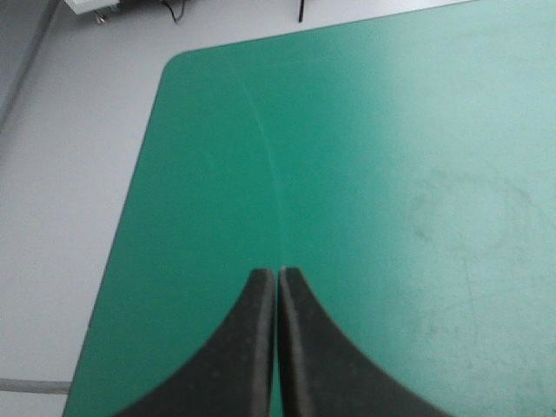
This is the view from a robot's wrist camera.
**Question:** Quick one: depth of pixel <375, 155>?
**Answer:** roughly 41.0 centimetres

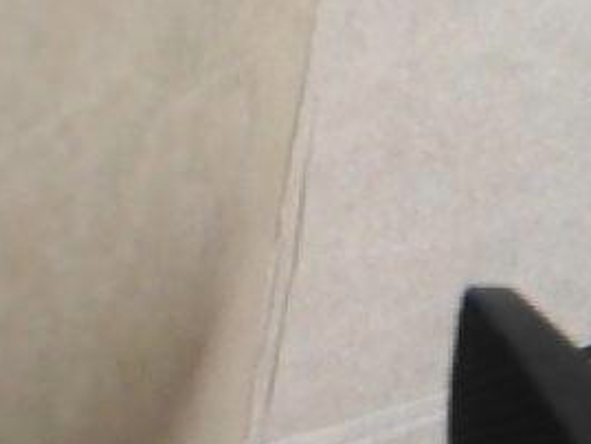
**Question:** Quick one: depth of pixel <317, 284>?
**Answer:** roughly 19.5 centimetres

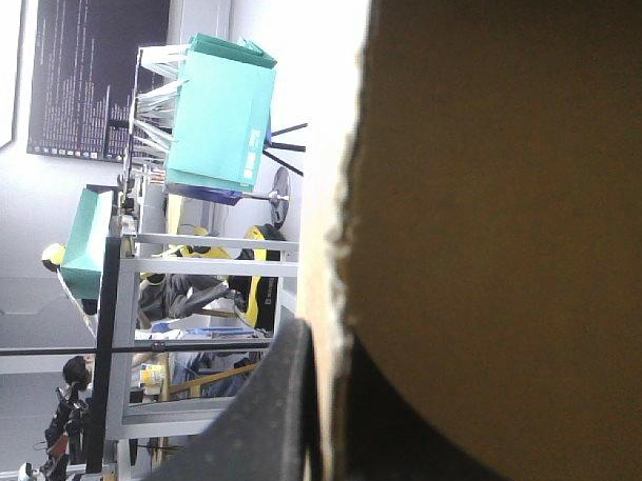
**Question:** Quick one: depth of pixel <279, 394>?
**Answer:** roughly 8.4 centimetres

